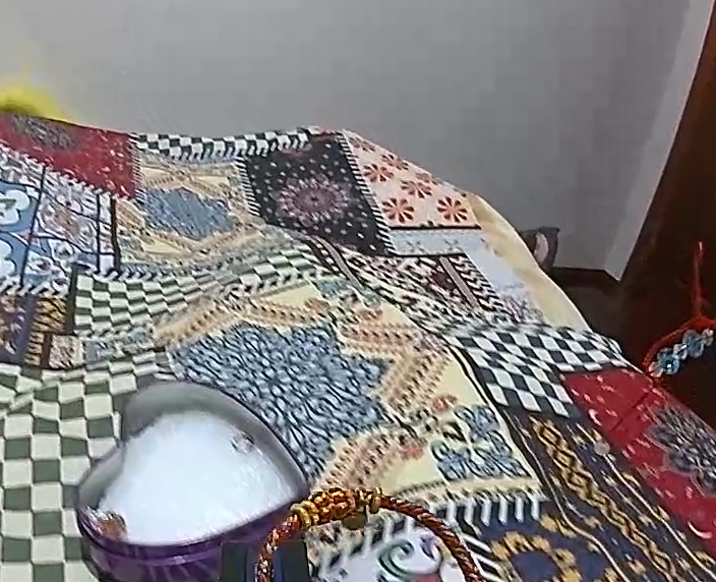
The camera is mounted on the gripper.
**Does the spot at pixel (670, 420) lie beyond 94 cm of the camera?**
No

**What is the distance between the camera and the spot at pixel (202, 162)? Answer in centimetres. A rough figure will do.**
Approx. 81 cm

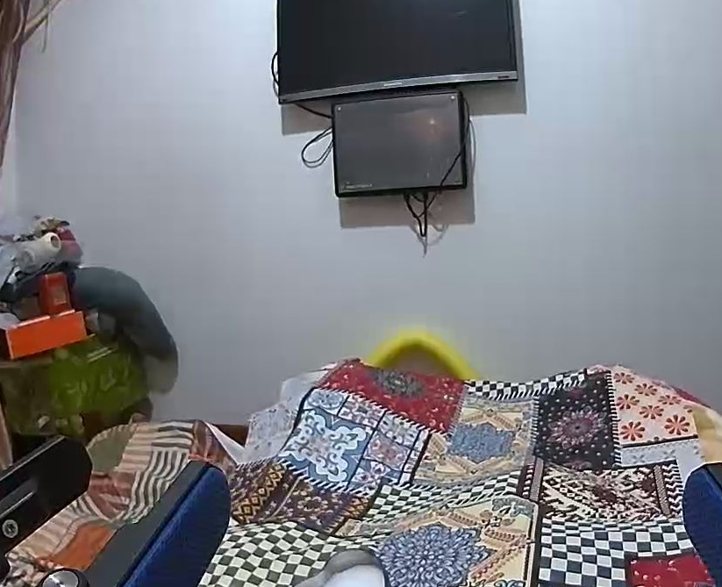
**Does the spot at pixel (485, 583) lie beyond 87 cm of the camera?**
No

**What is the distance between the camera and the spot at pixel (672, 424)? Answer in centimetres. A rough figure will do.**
Approx. 75 cm

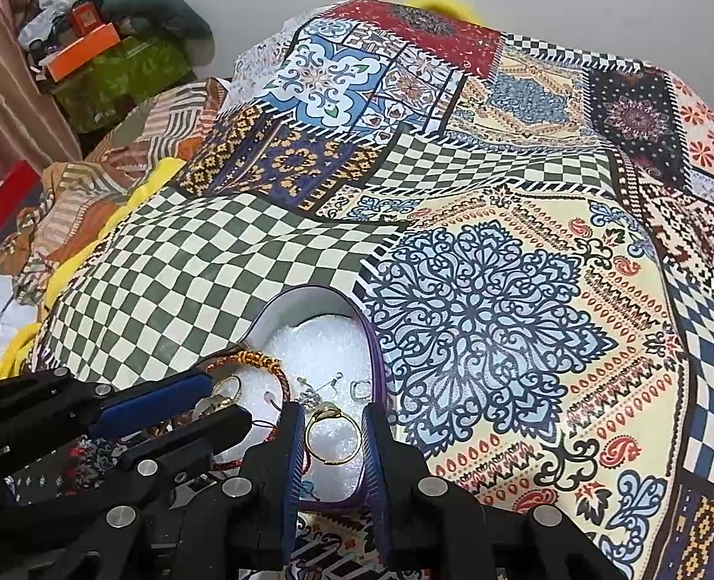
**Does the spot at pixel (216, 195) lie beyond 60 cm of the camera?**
No

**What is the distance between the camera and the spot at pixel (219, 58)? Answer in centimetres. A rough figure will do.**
Approx. 133 cm

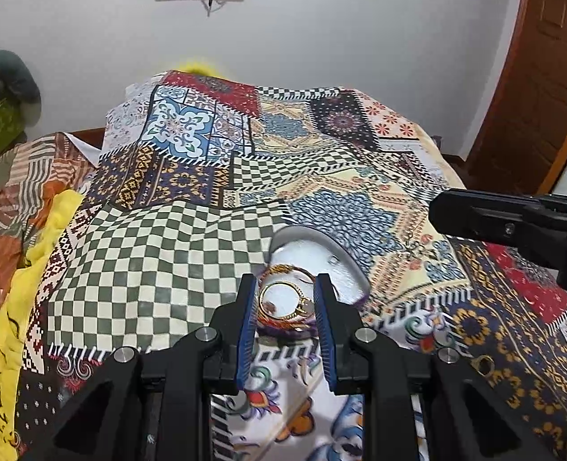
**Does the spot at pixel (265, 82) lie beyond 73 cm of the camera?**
Yes

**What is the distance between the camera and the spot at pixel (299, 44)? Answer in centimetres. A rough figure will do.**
Approx. 113 cm

